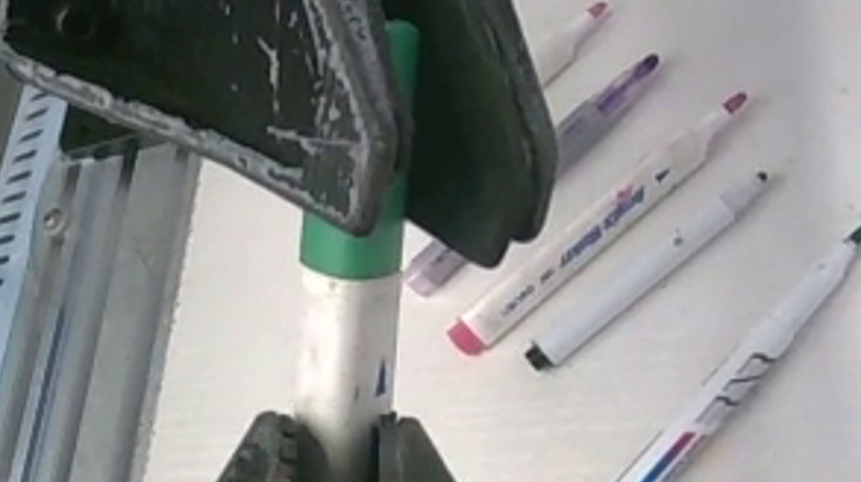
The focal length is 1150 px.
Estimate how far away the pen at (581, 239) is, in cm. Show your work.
Physical span ≈ 11.2 cm
Endpoints: (457, 346), (747, 97)
Span in pixels = √((747 − 457)² + (346 − 97)²) = 382 px
Depth = focal length × physical span ÷ span in pixels = 1150 × 11.2 ÷ 382 = 33.7 cm
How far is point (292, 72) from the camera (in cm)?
13.0
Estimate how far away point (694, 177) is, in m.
0.34
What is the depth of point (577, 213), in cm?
35.3
